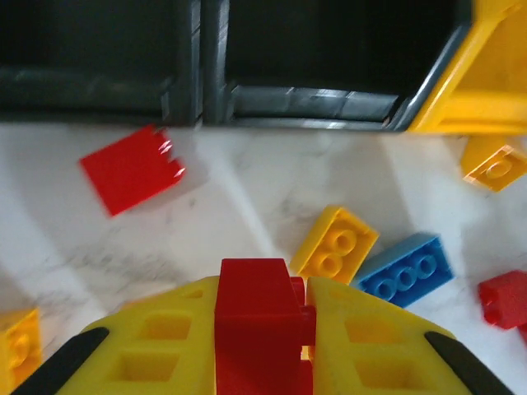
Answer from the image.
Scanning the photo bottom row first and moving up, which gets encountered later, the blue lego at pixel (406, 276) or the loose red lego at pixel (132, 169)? the loose red lego
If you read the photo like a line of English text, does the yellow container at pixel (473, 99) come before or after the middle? after
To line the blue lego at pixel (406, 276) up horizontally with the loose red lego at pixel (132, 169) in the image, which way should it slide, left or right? left
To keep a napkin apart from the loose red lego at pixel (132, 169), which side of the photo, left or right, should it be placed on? right
